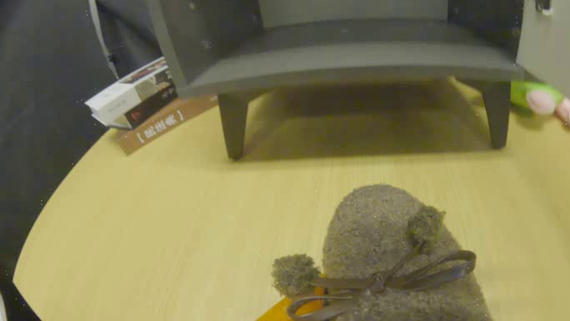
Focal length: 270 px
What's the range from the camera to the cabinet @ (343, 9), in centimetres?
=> The cabinet @ (343, 9) sits 42.1 cm from the camera.
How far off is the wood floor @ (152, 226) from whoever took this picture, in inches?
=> The distance from the camera to the wood floor @ (152, 226) is 11.2 in.
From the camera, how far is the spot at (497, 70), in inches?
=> The camera is separated from the spot at (497, 70) by 7.6 in.
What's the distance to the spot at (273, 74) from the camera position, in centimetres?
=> Relative to the camera, the spot at (273, 74) sits at a depth of 25.5 cm.
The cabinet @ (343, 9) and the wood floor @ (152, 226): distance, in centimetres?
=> The cabinet @ (343, 9) and the wood floor @ (152, 226) are 50.7 cm apart.
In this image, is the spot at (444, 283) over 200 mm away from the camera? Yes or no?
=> no
